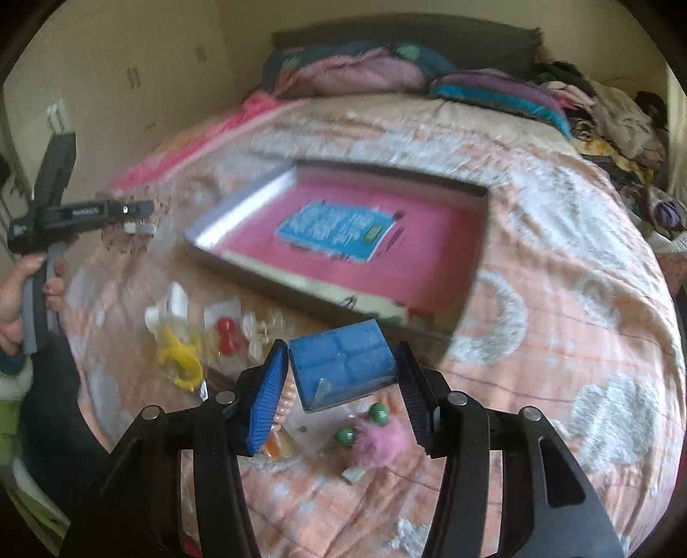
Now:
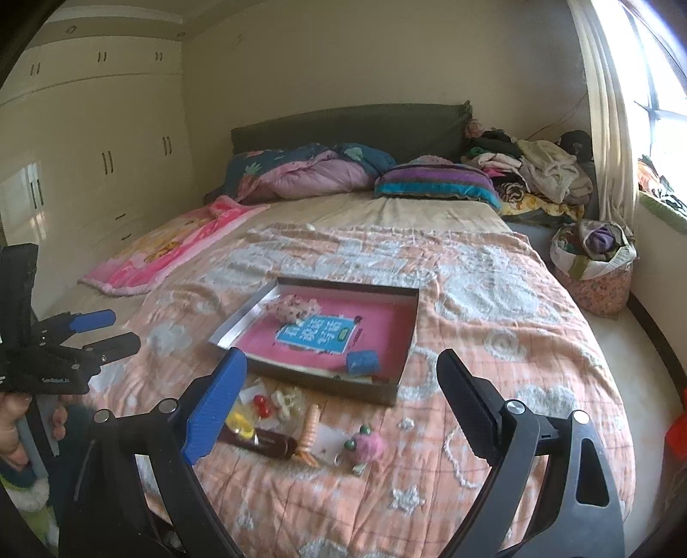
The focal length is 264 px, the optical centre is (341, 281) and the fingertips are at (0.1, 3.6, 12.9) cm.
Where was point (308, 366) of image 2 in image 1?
[311, 277]
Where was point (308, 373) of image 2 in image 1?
[307, 292]
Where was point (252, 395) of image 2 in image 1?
[218, 316]
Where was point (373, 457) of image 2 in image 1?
[381, 463]
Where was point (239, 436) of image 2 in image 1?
[176, 380]
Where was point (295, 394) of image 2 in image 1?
[275, 323]
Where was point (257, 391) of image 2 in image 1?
[227, 310]
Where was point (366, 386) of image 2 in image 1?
[393, 327]
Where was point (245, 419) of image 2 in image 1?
[196, 354]
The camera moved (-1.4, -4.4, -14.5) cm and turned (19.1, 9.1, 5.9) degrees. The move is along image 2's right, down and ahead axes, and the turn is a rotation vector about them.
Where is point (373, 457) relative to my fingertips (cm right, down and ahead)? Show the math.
Match in image 1: (381, 463)
Lens distortion: noticeable, but triangulation still works here
Corrected for the turn = (381, 463) rotated by (-19.1, -9.1, -5.9) degrees = (376, 627)
Shift in y = 627 - 457 = 170 px
Pixels from centre = 627 - 281 = 346 px
Depth = (focal length · move down - pixels from centre · move ahead) / shift = (264 · (-4.4) - 346 · (-14.5)) / 170 = (-1161.6 - (-5017)) / 170 = 3855.4 / 170 = 22.7 cm
Right of the camera ≈ 3.3 cm
Down from the camera ≈ 18.1 cm
From the fingertips = (right, down, depth) - fingertips = (3.3, 18.1, 22.7) - (0.1, 3.6, 12.9) = (3.2, 14.5, 9.8) cm
Between the fingers? no
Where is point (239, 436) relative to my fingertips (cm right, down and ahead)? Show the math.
Match in image 1: (176, 380)
Lens distortion: noticeable, but triangulation still works here
Corrected for the turn = (176, 380) rotated by (-19.1, -9.1, -5.9) degrees = (78, 555)
Shift in x = 78 - 239 = -161 px
Pixels from centre = 78 - 341 = -263 px
Depth = (focal length · move right - pixels from centre · move ahead) / shift = (264 · (-1.4) - (-263) · (-14.5)) / (-161) = (-369.6 - 3813.5) / (-161) = -4183.1 / (-161) = 26.0 cm
Right of the camera ≈ -12.3 cm
Down from the camera ≈ 18.7 cm
From the fingertips = (right, down, depth) - fingertips = (-12.3, 18.7, 26.0) - (0.1, 3.6, 12.9) = (-12.4, 15.1, 13.1) cm
Between the fingers? no
